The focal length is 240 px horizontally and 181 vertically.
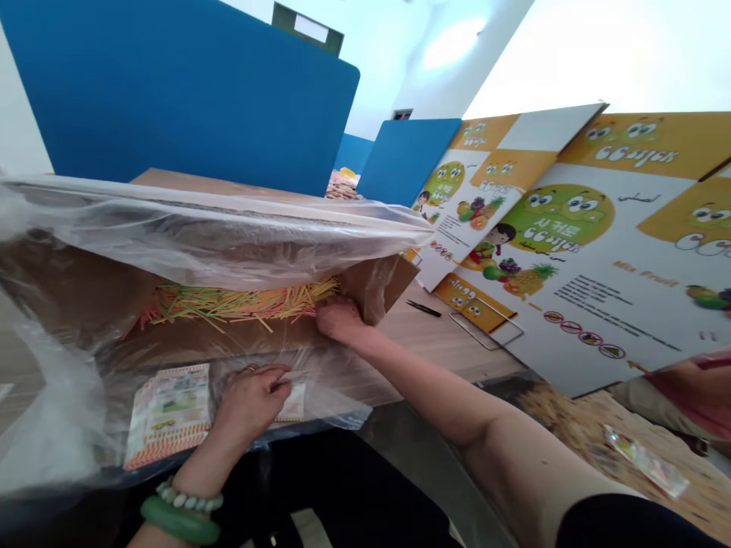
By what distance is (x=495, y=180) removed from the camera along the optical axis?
2.134ft

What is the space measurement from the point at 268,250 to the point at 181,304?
1.203 ft

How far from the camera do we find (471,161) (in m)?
0.74

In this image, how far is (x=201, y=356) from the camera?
0.33 m

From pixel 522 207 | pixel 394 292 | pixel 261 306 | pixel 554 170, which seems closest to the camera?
pixel 394 292

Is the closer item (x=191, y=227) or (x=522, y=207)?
(x=191, y=227)

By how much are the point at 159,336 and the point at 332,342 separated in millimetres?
285

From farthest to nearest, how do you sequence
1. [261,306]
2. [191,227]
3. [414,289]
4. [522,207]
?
[414,289] > [522,207] > [261,306] > [191,227]

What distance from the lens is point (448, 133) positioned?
3.688ft

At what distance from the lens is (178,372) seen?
30.2 centimetres

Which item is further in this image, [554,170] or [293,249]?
[554,170]

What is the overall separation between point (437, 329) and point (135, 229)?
64.0cm

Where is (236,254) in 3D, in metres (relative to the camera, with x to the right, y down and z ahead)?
(-0.095, -0.019, 0.163)

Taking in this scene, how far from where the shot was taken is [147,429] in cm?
23.8

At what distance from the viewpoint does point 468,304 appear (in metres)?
0.73

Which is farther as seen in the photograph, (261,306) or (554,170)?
(554,170)

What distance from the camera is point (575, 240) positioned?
21.62 inches

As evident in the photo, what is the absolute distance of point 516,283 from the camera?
636 mm

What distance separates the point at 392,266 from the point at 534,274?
40.8cm

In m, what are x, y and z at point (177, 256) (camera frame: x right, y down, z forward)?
(-0.127, -0.016, 0.144)

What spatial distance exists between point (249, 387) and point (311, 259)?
0.24 m

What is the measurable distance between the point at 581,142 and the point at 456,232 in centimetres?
32.2

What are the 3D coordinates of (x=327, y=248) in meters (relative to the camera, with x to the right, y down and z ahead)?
(-0.034, -0.030, 0.209)
